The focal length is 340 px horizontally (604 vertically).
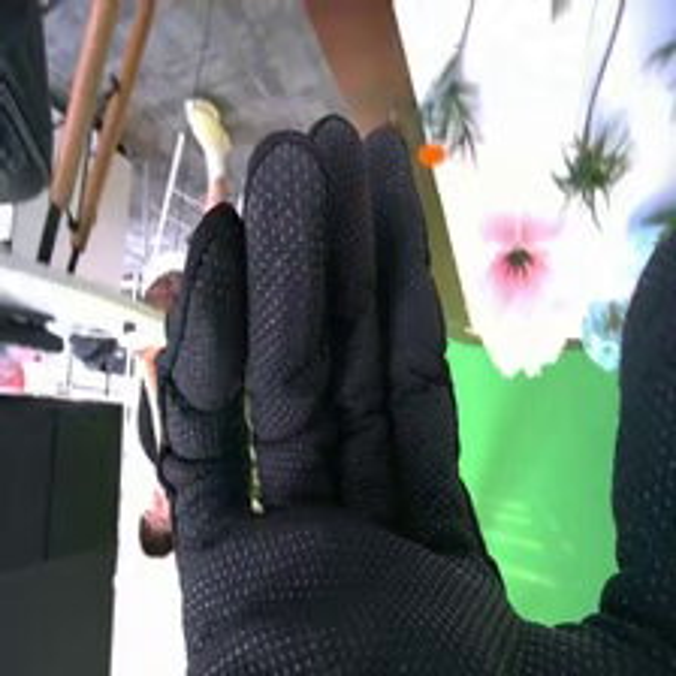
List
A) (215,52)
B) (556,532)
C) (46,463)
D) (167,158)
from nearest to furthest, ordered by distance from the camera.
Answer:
1. (46,463)
2. (556,532)
3. (215,52)
4. (167,158)

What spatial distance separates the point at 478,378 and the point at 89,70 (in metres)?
1.25

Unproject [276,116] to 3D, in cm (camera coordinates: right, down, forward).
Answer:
(-32.5, -61.7, 169.7)

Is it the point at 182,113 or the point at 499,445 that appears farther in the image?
the point at 182,113

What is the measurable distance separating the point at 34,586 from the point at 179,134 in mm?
1696

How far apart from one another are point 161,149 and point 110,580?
179.7cm

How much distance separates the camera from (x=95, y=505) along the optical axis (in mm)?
676

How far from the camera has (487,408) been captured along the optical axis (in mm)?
1258

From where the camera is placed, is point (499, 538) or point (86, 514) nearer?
point (86, 514)

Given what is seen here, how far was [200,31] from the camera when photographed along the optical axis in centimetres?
144.8

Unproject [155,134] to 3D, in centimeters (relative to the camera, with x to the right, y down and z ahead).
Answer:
(-110.6, -67.5, 201.4)

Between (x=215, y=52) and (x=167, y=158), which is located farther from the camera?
(x=167, y=158)

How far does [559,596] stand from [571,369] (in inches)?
16.31

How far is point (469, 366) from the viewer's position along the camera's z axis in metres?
1.30

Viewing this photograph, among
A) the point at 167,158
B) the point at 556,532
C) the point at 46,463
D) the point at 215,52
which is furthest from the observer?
the point at 167,158

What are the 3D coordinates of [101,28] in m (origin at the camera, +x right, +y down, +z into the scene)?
(-0.491, -0.353, 0.690)

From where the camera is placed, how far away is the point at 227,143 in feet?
5.93

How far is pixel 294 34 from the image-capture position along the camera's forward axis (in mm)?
1384

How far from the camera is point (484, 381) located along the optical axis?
127.0 cm

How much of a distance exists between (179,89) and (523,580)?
194.2 cm

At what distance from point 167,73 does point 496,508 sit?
1826mm

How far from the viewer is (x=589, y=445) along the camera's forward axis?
1.08 meters

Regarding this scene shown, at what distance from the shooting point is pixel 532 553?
3.711ft
